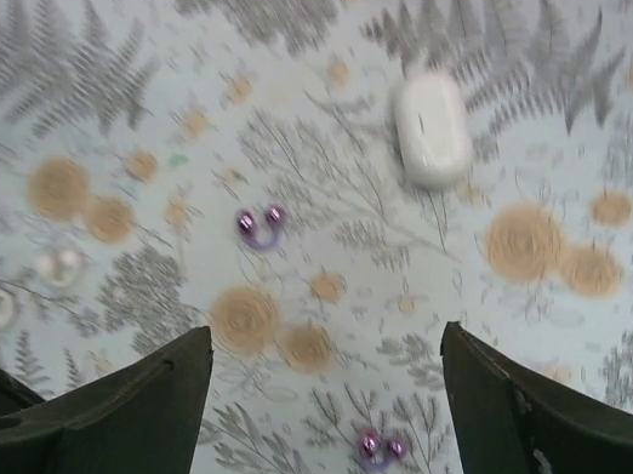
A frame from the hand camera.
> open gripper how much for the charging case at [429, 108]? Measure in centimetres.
4 centimetres
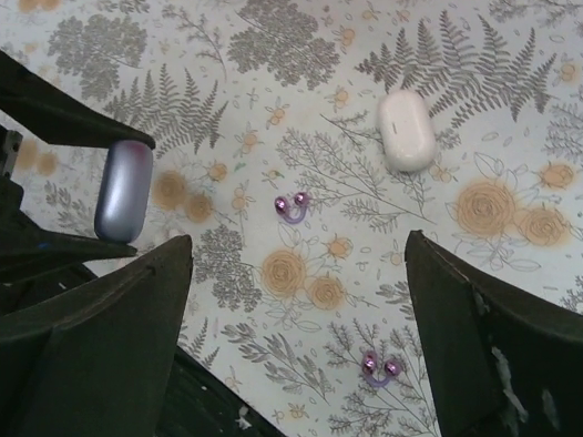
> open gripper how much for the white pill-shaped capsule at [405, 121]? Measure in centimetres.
4 centimetres
